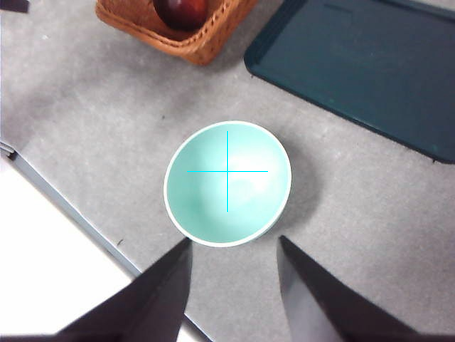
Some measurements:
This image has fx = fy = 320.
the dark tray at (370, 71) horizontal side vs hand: Right
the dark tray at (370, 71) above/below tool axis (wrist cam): Up by 4.5 centimeters
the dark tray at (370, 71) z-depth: 35.0 centimeters
